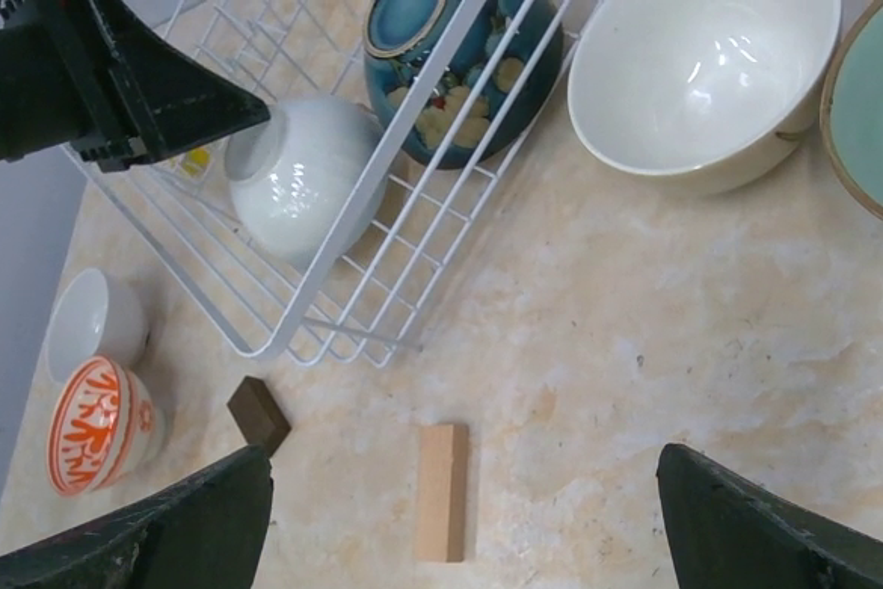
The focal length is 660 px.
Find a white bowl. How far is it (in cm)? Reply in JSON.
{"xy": [696, 71], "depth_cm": 32.9}
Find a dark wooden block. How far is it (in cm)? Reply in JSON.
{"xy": [252, 407], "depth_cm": 47.5}
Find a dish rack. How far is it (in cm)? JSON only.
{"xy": [279, 67], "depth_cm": 59.1}
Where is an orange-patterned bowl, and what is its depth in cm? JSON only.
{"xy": [83, 468], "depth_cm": 55.0}
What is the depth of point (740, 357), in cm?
30.0
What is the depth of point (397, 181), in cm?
46.0
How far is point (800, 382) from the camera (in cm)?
28.2
